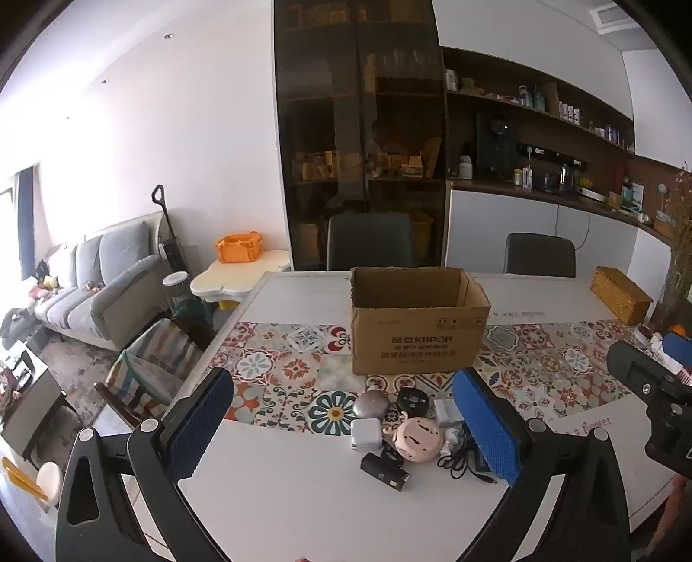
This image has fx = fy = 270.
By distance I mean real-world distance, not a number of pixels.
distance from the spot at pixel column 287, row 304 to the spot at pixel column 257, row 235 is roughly 1.16 m
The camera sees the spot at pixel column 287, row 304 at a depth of 0.71 m.
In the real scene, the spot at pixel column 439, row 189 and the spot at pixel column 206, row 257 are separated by 1.75 m, point to point.
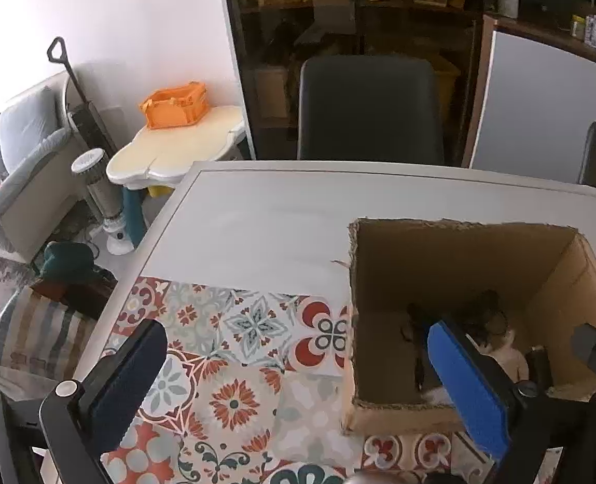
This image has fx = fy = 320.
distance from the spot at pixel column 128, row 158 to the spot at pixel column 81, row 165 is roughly 0.26 m
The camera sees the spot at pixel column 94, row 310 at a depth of 0.44 m.
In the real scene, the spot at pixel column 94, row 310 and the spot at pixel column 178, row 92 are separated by 1.25 m, point to point.
